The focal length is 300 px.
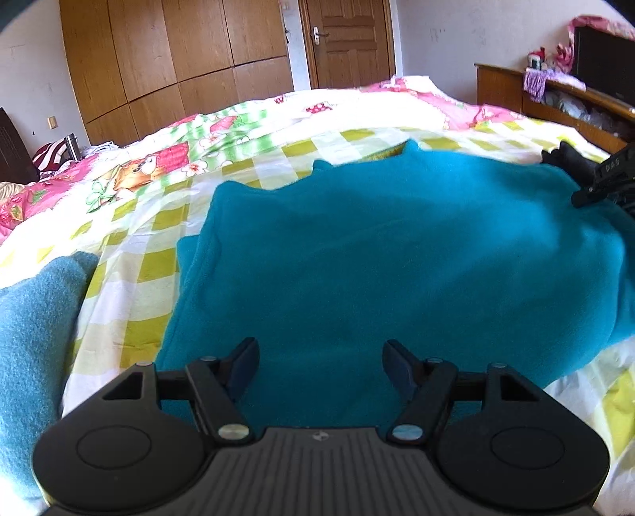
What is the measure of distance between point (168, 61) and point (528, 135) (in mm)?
2141

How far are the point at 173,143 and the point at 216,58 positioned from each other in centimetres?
142.6

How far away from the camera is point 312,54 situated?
2113 millimetres

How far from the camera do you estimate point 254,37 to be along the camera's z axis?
1.532 metres

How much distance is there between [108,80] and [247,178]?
2.099 meters

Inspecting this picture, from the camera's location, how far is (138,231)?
1.144ft

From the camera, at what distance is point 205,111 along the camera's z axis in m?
1.791

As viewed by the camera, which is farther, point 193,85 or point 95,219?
point 193,85

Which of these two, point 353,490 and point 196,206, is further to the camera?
point 196,206

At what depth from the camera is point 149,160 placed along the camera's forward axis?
52.7 cm

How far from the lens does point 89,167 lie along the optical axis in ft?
2.689

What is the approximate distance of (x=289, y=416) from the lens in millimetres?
141

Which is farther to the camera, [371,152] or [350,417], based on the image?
[371,152]

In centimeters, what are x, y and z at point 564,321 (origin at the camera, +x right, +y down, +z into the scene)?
(16.1, 2.9, 14.3)

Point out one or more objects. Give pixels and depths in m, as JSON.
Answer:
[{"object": "checked bedspread", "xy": [131, 254], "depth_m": 0.301}, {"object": "teal fleece garment", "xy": [397, 254], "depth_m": 0.207}]

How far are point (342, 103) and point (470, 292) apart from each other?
563mm

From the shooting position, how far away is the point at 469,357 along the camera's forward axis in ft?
0.490

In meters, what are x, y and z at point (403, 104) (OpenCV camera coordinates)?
(0.186, -0.379, 0.558)
